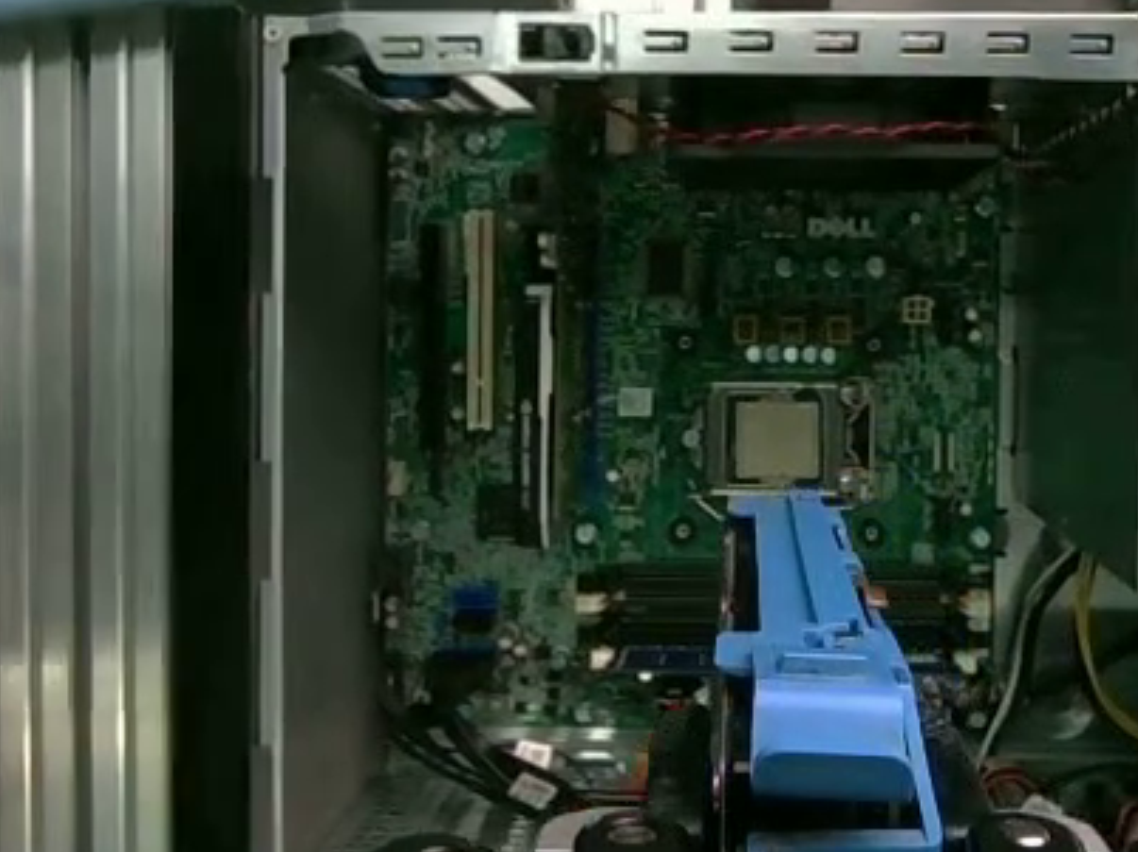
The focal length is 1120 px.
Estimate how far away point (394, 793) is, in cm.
42.7
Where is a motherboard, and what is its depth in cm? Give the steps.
Pixel: (635, 343)
Edge pixels: (390, 421), (999, 427)
Apparent span = sqrt((999 - 390)^2 + (427 - 421)^2) = 609 px
Real span: about 24.2 cm
Distance = focal length * real span / apparent span = 1120 * 24.2 / 609 = 44.5 cm
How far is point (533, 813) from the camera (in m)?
0.39
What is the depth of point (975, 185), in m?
0.44
